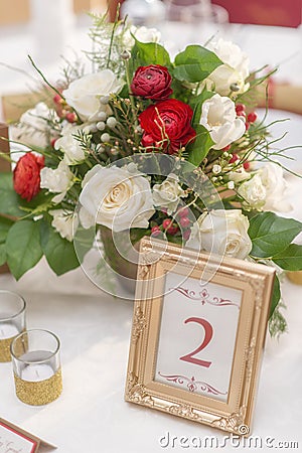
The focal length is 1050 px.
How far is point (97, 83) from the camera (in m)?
1.030
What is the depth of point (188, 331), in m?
0.956
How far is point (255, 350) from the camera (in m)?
0.928
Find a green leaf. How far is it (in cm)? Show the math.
Pixel: (23, 247)
Edges: (17, 279), (27, 220)
Apparent size = √((27 - 17)² + (279 - 220)²) = 60 px
Real size ≈ 6.2 cm
Depth = focal length × real size / apparent size = 1050 × 6.2 / 60 = 108.5 cm
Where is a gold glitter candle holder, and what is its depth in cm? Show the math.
Pixel: (36, 366)
Edges: (34, 329), (39, 405)
Apparent size = √((39 - 34)² + (405 - 329)²) = 76 px
Real size ≈ 7.0 cm
Depth = focal length × real size / apparent size = 1050 × 7.0 / 76 = 96.7 cm
